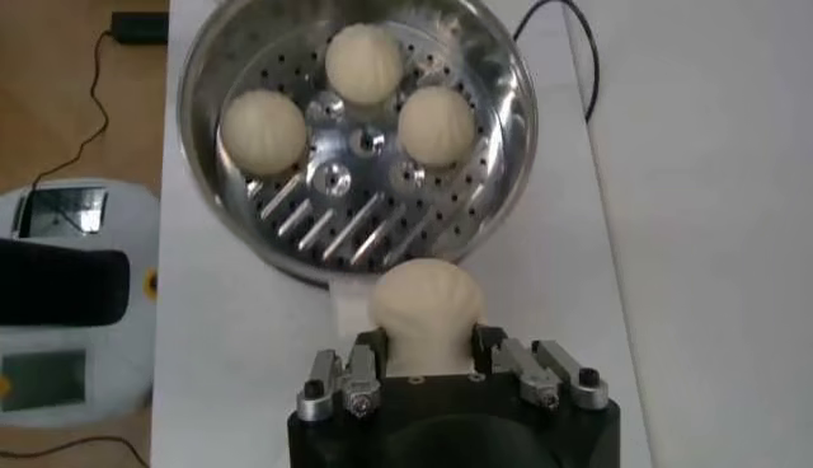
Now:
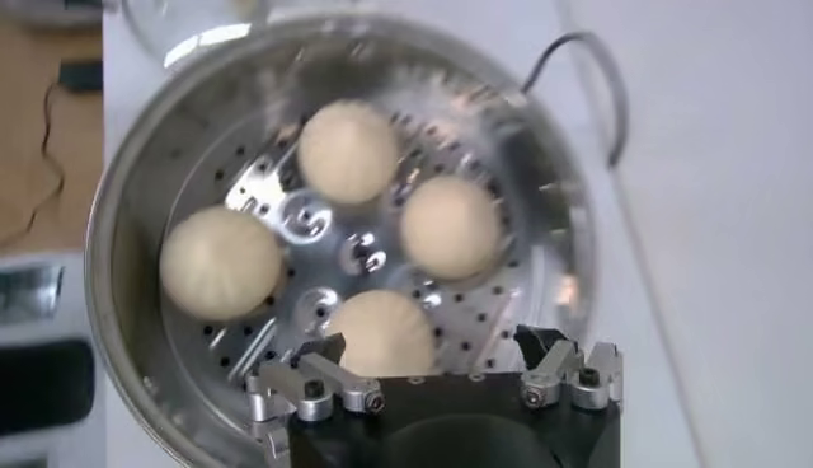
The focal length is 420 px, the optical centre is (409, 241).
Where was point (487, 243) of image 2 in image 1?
[462, 139]
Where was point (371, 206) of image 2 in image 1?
[378, 108]
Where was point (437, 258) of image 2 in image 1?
[423, 147]
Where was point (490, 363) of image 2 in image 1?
[457, 230]
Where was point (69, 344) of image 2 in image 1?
[111, 254]
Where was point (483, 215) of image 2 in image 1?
[461, 117]
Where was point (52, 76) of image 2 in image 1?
[104, 27]
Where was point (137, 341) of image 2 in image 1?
[205, 168]
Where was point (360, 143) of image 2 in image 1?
[372, 50]
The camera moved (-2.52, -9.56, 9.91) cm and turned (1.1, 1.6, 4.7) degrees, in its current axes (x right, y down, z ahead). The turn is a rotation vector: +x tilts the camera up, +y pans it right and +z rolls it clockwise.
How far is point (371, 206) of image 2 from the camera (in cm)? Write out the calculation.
In image 1: (378, 108)
Lens distortion: small
Without the rotation = (378, 108) rotated by (-1.1, -1.6, -4.7) degrees = (356, 120)
Disparity in y = 120 - 206 = -86 px
Pixels from centre = 120 - 241 = -121 px
Depth = (focal length * move down - pixels from centre * move ahead) / disparity = (420 * (-9.56) - (-121) * 9.91) / (-86) = (-4015.2 - (-1199.11)) / (-86) = -2816.09 / (-86) = 32.7 cm
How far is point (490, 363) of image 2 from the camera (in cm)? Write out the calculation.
In image 1: (457, 230)
Lens distortion: small
Without the rotation = (457, 230) rotated by (-1.1, -1.6, -4.7) degrees = (444, 235)
Disparity in y = 235 - 363 = -128 px
Pixels from centre = 235 - 241 = -6 px
Depth = (focal length * move down - pixels from centre * move ahead) / disparity = (420 * (-9.56) - (-6) * 9.91) / (-128) = (-4015.2 - (-59.46)) / (-128) = -3955.74 / (-128) = 30.9 cm
